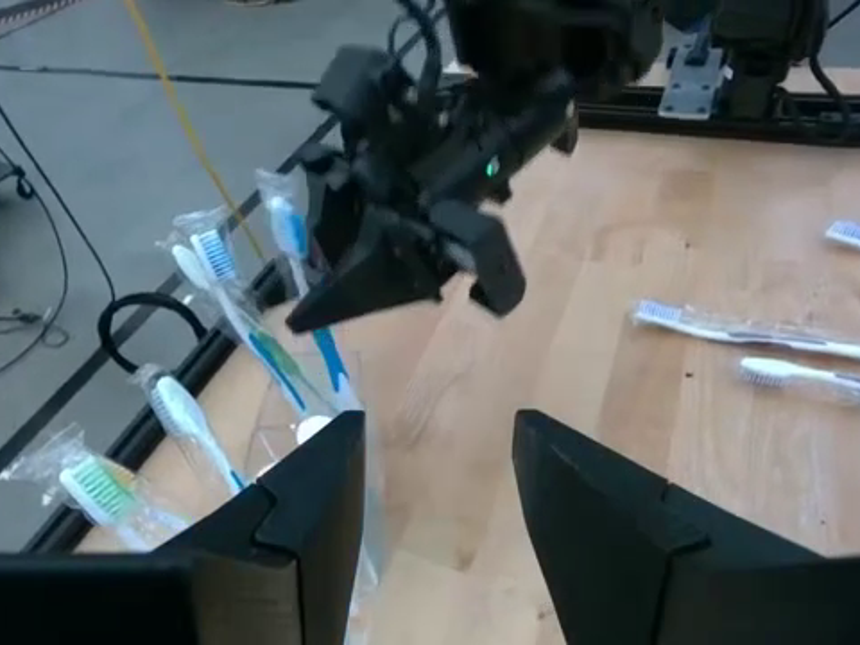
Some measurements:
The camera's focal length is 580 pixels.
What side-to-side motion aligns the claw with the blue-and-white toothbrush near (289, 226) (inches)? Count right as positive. -2.5
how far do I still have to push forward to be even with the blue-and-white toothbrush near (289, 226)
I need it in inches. 8.8
